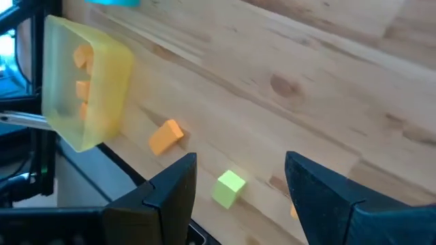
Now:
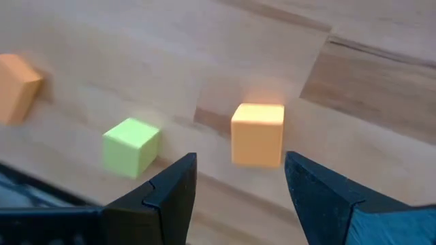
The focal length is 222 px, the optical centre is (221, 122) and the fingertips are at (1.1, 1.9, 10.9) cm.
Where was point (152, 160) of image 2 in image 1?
[236, 199]
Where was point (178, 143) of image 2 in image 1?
[255, 193]
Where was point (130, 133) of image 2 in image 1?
[231, 181]
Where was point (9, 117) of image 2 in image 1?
[160, 152]
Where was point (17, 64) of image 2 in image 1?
[175, 126]
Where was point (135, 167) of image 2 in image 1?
[230, 203]
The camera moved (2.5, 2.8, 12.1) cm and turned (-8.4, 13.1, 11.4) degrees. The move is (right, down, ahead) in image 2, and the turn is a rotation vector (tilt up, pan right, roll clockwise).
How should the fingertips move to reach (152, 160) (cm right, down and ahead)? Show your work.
Same point in image 1: (236, 199)
Lens distortion: small
With the camera's turn undone = (236, 199) rotated by (8.4, -13.1, -11.4) degrees = (197, 165)
Shift in x = 197 - 152 = 45 px
Pixels from centre = 197 - 221 = -24 px
Depth = (focal length · move right - pixels from centre · move ahead) / shift = (222 · 2.5 - (-24) · 12.1) / 45 = (555 - (-290.4)) / 45 = 845.4 / 45 = 18.8 cm
Right of the camera = (x - centre x) · depth / focal length = (152 - 221) · 18.8 / 222 = -5.8 cm
Down from the camera = (y - centre y) · depth / focal length = (160 - 122) · 18.8 / 222 = 3.2 cm
Offset = (right, down, depth) - fingertips = (-5.8, 3.2, 18.8) - (1.1, 1.9, 10.9) = (-6.9, 1.3, 7.9) cm
Between the fingers? no
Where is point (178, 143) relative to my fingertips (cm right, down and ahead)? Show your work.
Same point in image 1: (255, 193)
Lens distortion: small
With the camera's turn undone = (255, 193) rotated by (8.4, -13.1, -11.4) degrees = (213, 155)
Shift in x = 213 - 178 = 35 px
Pixels from centre = 213 - 221 = -8 px
Depth = (focal length · move right - pixels from centre · move ahead) / shift = (222 · 2.5 - (-8) · 12.1) / 35 = (555 - (-96.8)) / 35 = 651.8 / 35 = 18.6 cm
Right of the camera = (x - centre x) · depth / focal length = (178 - 221) · 18.6 / 222 = -3.6 cm
Down from the camera = (y - centre y) · depth / focal length = (143 - 122) · 18.6 / 222 = 1.8 cm
Offset = (right, down, depth) - fingertips = (-3.6, 1.8, 18.6) - (1.1, 1.9, 10.9) = (-4.7, -0.1, 7.7) cm
Between the fingers? no
